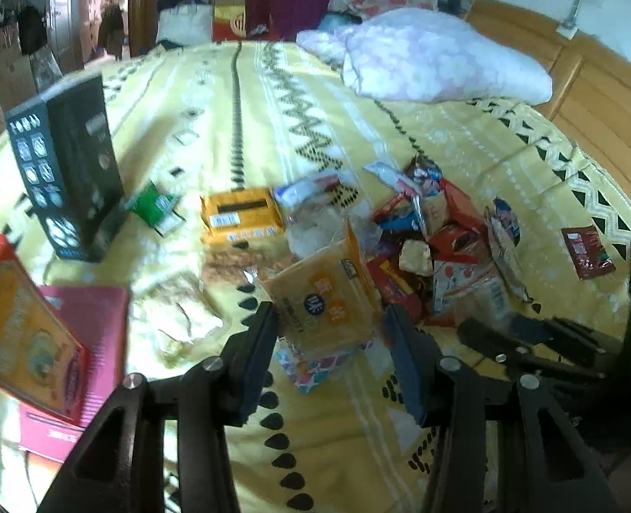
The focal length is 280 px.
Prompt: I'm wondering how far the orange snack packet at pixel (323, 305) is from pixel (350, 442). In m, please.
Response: 0.145 m

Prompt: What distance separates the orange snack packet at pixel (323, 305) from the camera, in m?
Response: 0.110 m

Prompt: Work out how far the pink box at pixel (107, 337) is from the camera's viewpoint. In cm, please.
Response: 19.1 cm

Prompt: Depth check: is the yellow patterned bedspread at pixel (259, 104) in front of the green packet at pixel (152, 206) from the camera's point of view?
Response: No

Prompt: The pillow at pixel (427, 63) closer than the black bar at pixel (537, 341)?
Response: No

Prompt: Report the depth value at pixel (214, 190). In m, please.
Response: 0.341 m

